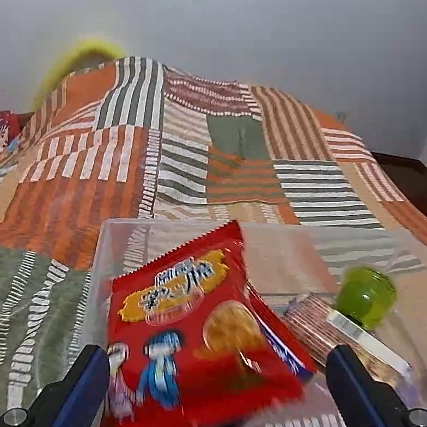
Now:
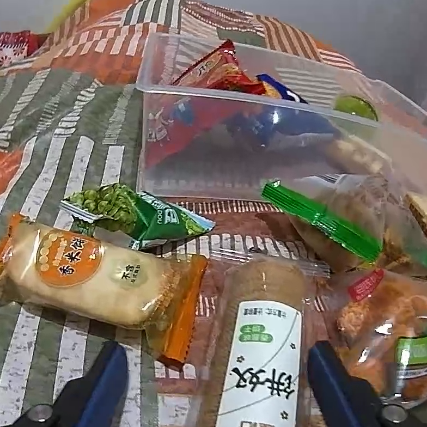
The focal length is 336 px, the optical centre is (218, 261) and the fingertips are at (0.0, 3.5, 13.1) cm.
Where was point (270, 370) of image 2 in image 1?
out of view
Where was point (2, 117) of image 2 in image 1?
out of view
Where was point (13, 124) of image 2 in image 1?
out of view
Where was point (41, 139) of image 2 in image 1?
out of view
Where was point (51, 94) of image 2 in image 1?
[1, 298]
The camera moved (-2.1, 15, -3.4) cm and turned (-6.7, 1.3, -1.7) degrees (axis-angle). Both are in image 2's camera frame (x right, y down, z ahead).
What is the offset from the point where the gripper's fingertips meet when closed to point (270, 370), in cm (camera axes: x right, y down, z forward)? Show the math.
In image 1: out of view, so can't triangulate
Depth ≈ 10.6 cm
Right of the camera ≈ 1.7 cm
Down from the camera ≈ 3.6 cm
Offset = (right, down, depth) - fingertips = (1.7, 3.6, 10.6) - (0.0, 3.5, 13.1) = (1.7, 0.1, -2.5) cm
If I closed now, would that point be between the fingertips? yes
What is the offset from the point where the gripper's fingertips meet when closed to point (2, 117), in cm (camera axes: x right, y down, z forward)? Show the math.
In image 1: out of view, so can't triangulate
Depth ≈ 22.9 cm
Right of the camera ≈ -18.9 cm
Down from the camera ≈ -12.6 cm
Offset = (right, down, depth) - fingertips = (-18.9, -12.6, 22.9) - (0.0, 3.5, 13.1) = (-18.9, -16.1, 9.8) cm
If I closed now, would that point be between the fingertips? no
